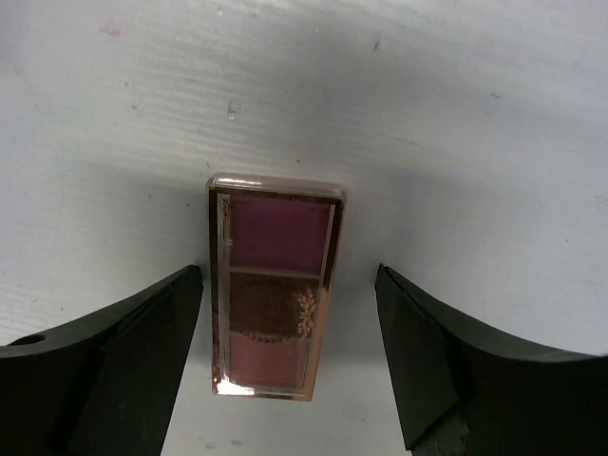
Sideways move to line up with the pink palette at (273, 298), please. Give it in cm. Answer: Left by 0.6 centimetres
